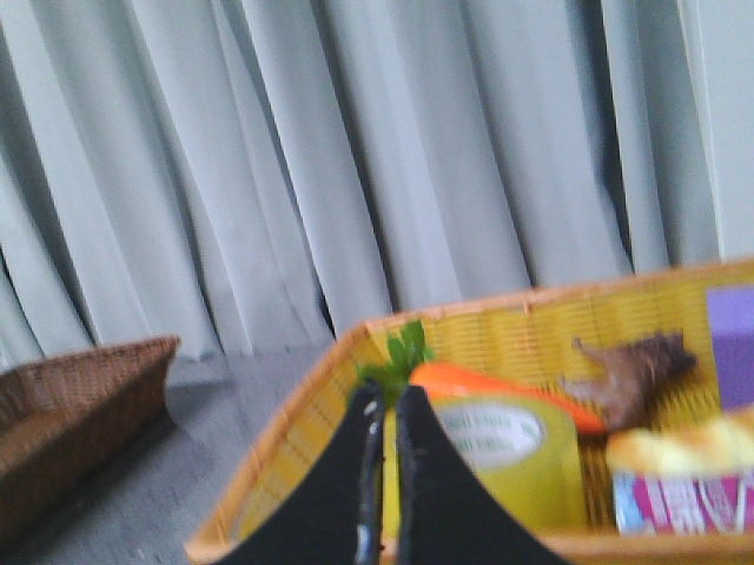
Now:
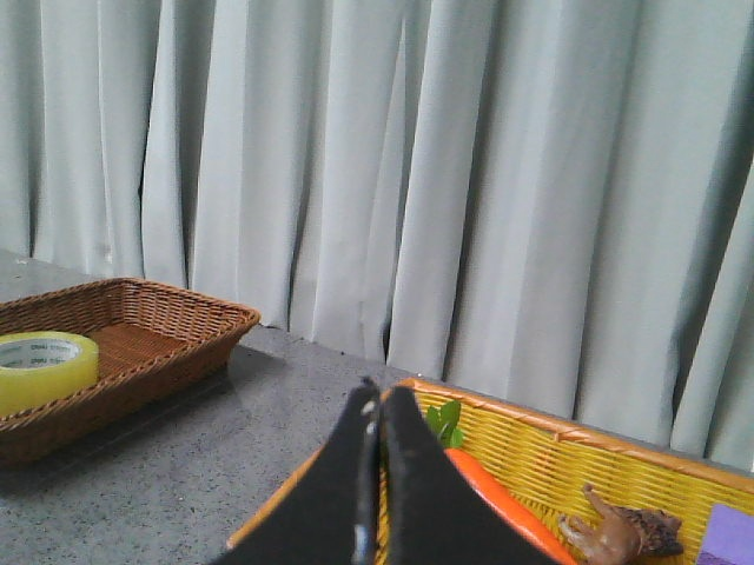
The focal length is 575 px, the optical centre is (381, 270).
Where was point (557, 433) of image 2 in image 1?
[526, 307]
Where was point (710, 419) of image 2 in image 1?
[668, 243]
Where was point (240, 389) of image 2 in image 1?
[187, 424]
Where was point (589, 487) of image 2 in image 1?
[578, 341]
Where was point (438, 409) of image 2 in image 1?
[399, 336]
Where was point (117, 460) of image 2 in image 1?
[57, 548]
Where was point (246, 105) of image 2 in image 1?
[75, 131]
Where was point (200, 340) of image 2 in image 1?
[114, 385]
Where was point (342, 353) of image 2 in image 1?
[287, 350]
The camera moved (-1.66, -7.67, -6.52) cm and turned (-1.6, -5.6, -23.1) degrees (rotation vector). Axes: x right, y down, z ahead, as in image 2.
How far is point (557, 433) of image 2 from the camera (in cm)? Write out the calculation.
Match in image 1: (526, 307)
Lens distortion: small
Without the rotation = (526, 307) rotated by (1.6, 5.6, 23.1) degrees = (561, 359)
Shift in y = 359 − 433 = -74 px
Pixels from centre = 359 − 270 = 89 px
Depth = (focal length × move down − pixels from centre × move ahead) / shift = (575 × (-7.67) − 89 × (-6.52)) / (-74) = (-4410.25 − (-580.28)) / (-74) = -3829.97 / (-74) = 51.8 cm
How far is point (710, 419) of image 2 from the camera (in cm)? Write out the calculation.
Match in image 1: (668, 243)
Lens distortion: small
Without the rotation = (668, 243) rotated by (1.6, 5.6, 23.1) degrees = (730, 358)
Shift in y = 358 − 419 = -61 px
Pixels from centre = 358 − 270 = 88 px
Depth = (focal length × move down − pixels from centre × move ahead) / shift = (575 × (-7.67) − 88 × (-6.52)) / (-61) = (-4410.25 − (-573.76)) / (-61) = -3836.49 / (-61) = 62.9 cm
